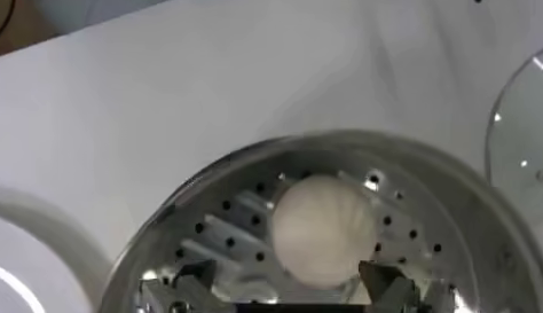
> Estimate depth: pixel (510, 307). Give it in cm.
26.6 cm
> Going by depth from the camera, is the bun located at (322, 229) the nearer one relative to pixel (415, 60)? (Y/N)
Y
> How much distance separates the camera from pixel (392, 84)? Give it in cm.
45.6 cm
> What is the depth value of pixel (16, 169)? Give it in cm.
37.6 cm
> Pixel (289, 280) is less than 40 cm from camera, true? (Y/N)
Y
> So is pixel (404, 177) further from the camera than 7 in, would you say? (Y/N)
Y
